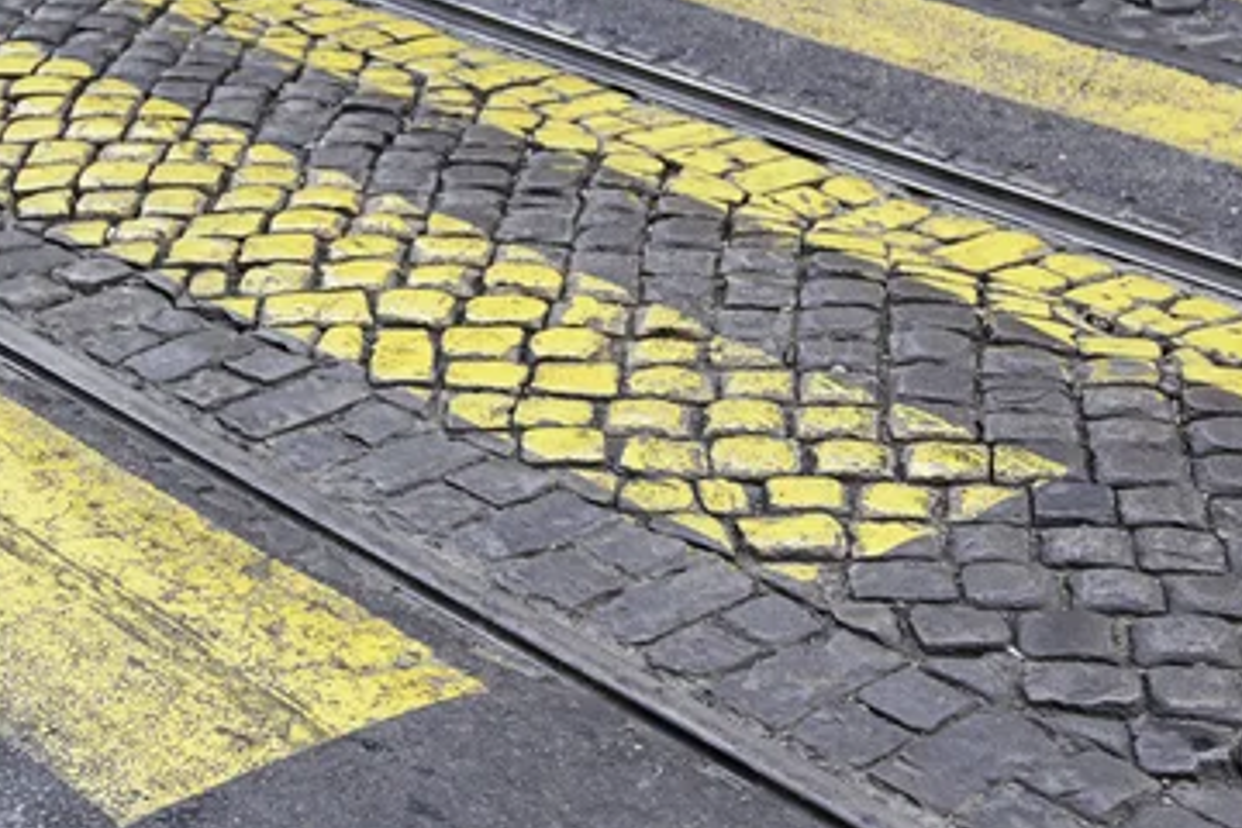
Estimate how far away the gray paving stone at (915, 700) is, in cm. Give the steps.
Edge pixels: (860, 693), (970, 704)
Real size ≈ 21.2 cm
Size in the image = √((970 − 860)² + (704 − 693)²) = 111 px
Focal length ≈ 2820 px
Distance from the camera = focal length × real size ÷ size in the image = 2820 × 21.2 ÷ 111 = 538.6 cm
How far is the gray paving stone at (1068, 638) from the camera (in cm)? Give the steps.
Edge pixels: (1018, 634), (1115, 636)
Real size ≈ 19.5 cm
Size in the image = √((1115 − 1018)² + (636 − 634)²) = 97 px
Distance from the camera = focal length × real size ÷ size in the image = 2820 × 19.5 ÷ 97 = 566.9 cm
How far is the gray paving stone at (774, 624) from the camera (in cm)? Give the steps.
Edge pixels: (723, 616), (824, 628)
Real size ≈ 20.6 cm
Size in the image = √((824 − 723)² + (628 − 616)²) = 102 px
Distance from the camera = focal length × real size ÷ size in the image = 2820 × 20.6 ÷ 102 = 569.5 cm
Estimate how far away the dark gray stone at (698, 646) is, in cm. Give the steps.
Edge pixels: (653, 663), (755, 643)
Real size ≈ 20.6 cm
Size in the image = √((755 − 653)² + (663 − 643)²) = 104 px
Distance from the camera = focal length × real size ÷ size in the image = 2820 × 20.6 ÷ 104 = 558.6 cm
